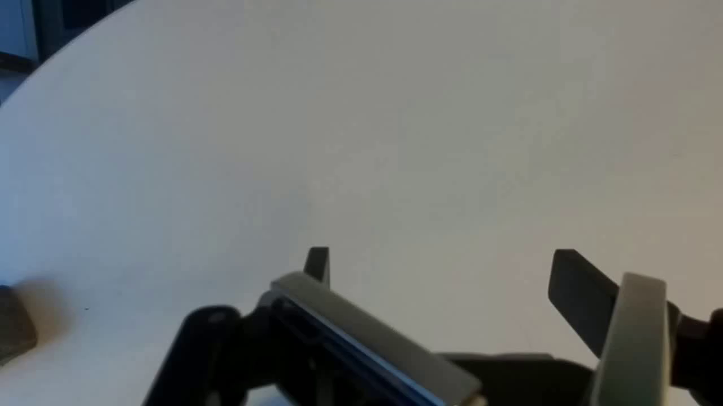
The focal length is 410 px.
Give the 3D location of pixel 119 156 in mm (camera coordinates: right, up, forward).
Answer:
(-169, 33, 286)

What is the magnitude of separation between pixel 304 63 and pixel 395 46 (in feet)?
0.181

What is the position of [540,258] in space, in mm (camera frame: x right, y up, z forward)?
(96, -29, 226)

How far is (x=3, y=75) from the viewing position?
1082 mm

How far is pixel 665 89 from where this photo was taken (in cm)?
20.3

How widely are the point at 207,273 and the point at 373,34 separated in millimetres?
187

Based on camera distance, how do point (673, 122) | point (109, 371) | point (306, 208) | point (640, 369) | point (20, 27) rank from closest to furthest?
point (640, 369)
point (673, 122)
point (306, 208)
point (109, 371)
point (20, 27)

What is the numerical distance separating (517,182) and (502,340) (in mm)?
90

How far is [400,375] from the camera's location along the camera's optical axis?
3.00 inches

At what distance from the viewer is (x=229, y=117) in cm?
26.2

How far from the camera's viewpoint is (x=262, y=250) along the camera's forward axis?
268 millimetres

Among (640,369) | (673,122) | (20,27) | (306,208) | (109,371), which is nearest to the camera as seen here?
(640,369)

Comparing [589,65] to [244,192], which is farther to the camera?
[244,192]

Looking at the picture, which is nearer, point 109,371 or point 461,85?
point 461,85

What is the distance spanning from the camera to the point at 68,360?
1.038ft

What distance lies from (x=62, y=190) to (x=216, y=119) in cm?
13.7

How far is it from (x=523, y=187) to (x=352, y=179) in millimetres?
96

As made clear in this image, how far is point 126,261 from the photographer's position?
295 millimetres

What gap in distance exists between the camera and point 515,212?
0.226 metres

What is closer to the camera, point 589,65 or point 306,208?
point 589,65

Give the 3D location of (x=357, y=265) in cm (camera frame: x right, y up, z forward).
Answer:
(-0.4, -3.7, 25.3)

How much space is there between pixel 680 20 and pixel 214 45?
25.2 cm

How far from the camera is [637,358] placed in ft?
0.253
